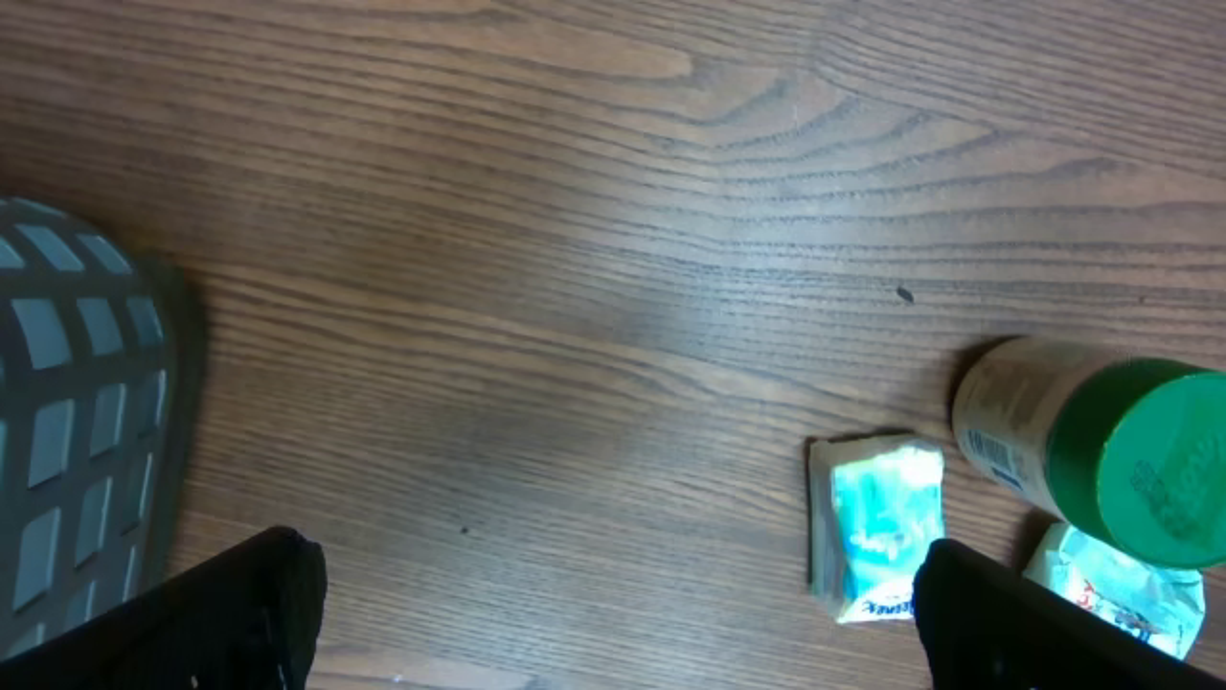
Q: Which side edge of the image is the snack packet near (874,476) not nearer to than the jar, right or left?
A: Right
Q: If this photo were printed on thin paper and viewed from the printed side, on which side would the snack packet near (874,476) be: right or left?
A: Right
Q: Of the two upright gridlines in a rule-of-thirds overlay, which one, right or left, is closer to the jar?
A: Right
